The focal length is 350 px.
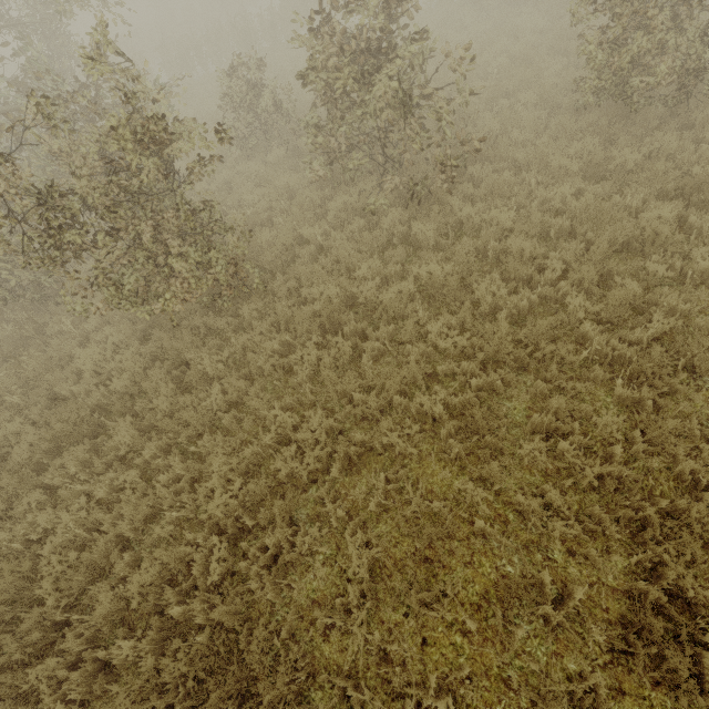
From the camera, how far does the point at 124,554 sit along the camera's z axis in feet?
15.1

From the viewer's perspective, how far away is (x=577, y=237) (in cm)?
616

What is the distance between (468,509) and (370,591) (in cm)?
148

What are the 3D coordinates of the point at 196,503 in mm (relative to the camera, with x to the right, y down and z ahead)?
(-2303, 2174, 5172)

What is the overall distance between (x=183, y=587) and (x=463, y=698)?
330 centimetres

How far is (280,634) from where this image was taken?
13.2ft

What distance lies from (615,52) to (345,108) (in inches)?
193

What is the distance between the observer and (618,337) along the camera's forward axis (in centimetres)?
484

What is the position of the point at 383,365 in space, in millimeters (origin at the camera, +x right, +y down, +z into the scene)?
(481, 173, 5812)

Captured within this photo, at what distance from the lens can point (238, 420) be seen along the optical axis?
19.2 feet

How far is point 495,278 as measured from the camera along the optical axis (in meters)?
5.99

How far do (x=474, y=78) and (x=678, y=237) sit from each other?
8.75m

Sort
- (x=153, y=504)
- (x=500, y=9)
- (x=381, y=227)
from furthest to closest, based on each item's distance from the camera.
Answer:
(x=500, y=9), (x=381, y=227), (x=153, y=504)

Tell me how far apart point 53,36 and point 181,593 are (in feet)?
59.8

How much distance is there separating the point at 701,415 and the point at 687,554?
194 cm

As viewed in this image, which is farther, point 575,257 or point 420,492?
point 575,257

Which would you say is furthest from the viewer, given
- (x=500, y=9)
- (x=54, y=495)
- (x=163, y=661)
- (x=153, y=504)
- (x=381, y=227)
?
(x=500, y=9)

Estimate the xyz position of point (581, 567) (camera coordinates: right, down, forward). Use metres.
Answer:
(2.40, 2.26, 3.75)

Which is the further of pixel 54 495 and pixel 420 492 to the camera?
pixel 54 495

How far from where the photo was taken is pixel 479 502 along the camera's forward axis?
429 cm

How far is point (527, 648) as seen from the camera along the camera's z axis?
3.49m

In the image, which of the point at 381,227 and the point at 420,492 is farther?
the point at 381,227

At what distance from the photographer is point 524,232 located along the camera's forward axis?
6.16 m
